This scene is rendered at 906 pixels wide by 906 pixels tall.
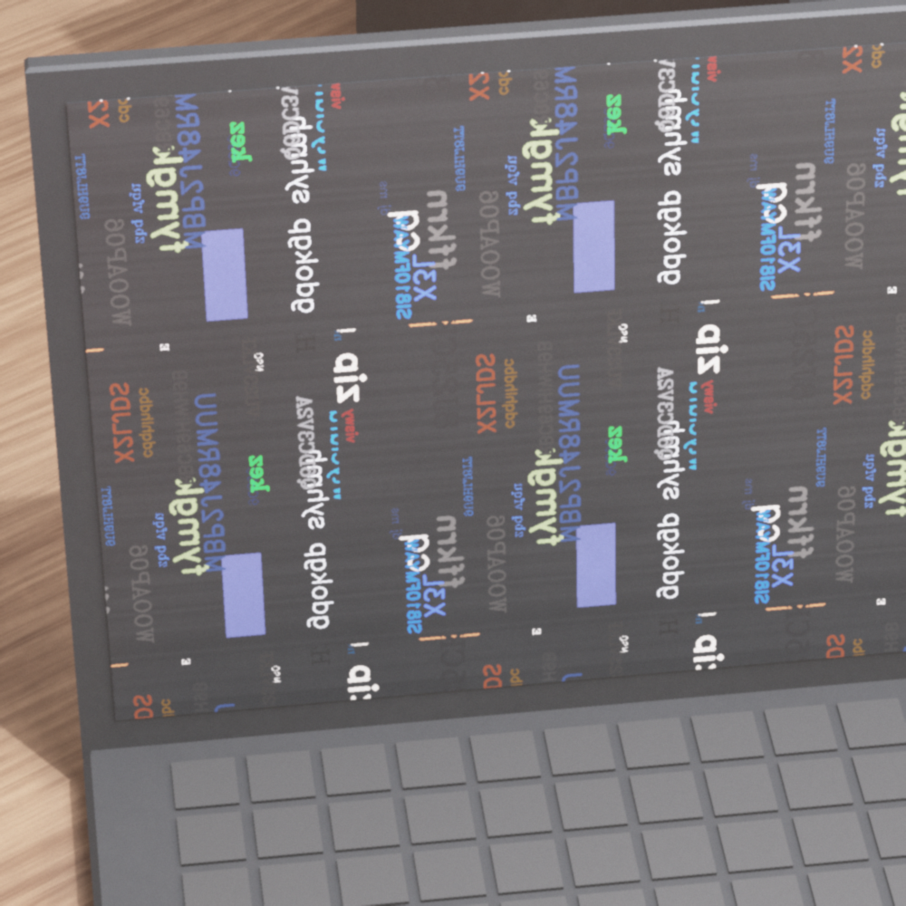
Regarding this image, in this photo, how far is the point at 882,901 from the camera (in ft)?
3.052

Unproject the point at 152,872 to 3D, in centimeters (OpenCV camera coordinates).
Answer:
(-7.4, 10.3, 93.7)

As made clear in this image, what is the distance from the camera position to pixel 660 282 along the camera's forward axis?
36.36 inches

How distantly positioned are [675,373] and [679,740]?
0.098 meters

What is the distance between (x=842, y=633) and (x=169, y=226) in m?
0.209

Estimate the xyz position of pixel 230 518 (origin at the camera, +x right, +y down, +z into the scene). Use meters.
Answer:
(-0.055, 0.016, 0.940)

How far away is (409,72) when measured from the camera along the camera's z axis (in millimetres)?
889

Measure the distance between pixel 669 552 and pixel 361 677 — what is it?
0.276ft

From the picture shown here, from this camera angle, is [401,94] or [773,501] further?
[773,501]

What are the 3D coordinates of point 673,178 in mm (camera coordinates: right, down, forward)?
(53, -66, 911)

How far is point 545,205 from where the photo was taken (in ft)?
2.985

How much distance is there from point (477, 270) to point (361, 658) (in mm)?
111

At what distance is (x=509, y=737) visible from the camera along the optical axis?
971mm

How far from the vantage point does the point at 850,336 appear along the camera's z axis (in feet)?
3.075

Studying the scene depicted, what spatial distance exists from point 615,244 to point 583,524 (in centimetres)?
7.7

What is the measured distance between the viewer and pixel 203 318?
0.913m

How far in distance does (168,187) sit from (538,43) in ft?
0.305

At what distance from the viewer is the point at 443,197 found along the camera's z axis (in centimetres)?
90.5

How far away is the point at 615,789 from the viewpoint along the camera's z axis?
0.957 metres
